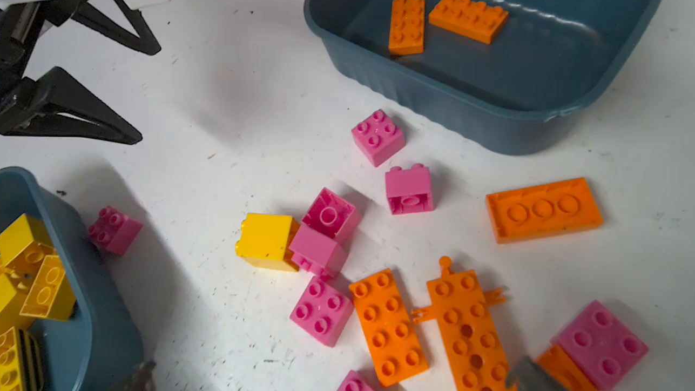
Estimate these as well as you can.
Suppose someone mistakenly exchanged the positions of the pink square lego @ (595,339) and the pink brick @ (322,312). Would the pink square lego @ (595,339) end up on the right or left of the pink brick @ (322,312) from this camera's view? -> left
If a finger tracing straight across the picture must touch the pink square lego @ (595,339) before the pink brick @ (322,312), does it start from the right or left? -> right
Would a small leftward step of the gripper, as seen by the wrist camera, shrink its side-to-side gap to the orange brick @ (549,209)? -> no
